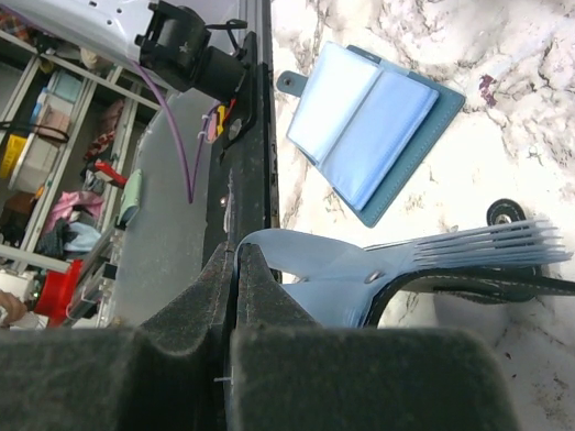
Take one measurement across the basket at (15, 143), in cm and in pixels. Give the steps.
Actual size ≈ 23.1 cm
Edges: (4, 178), (18, 136)
Size in pixels = sqrt((18 - 4)^2 + (178 - 136)^2) = 44 px
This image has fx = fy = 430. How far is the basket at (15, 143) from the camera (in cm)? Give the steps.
Distance = focal length * actual size / size in pixels = 430 * 23.1 / 44 = 225.8 cm
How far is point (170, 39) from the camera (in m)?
0.52
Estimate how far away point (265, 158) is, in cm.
47.5
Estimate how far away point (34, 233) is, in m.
2.08
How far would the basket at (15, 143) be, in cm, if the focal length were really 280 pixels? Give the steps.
Distance = focal length * actual size / size in pixels = 280 * 23.1 / 44 = 147.0 cm
